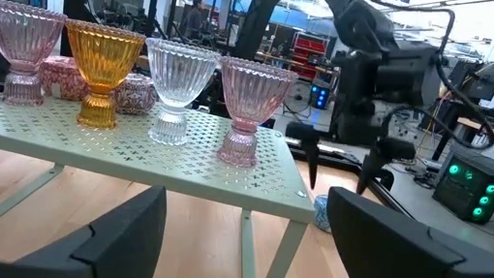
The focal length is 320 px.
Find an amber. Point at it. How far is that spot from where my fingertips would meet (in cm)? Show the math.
Where the fingertips would meet: at (251, 202), depth ≈ 10.9 cm
Amber: at (105, 46), depth ≈ 25.8 cm
Forward = object depth − fingertip depth = 25.8 − 10.9 = 14.9 cm
Right of the fingertips ≈ -10.6 cm
Down from the fingertips ≈ -10.3 cm
Distance = √(forward² + right² + down²) = √(14.9² + (-10.6)² + (-10.3)²) = 21.0 cm
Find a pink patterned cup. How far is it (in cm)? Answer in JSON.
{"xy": [258, 83], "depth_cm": 24.8}
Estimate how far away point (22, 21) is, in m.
0.273
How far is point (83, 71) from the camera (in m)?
0.272
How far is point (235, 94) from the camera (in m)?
0.261
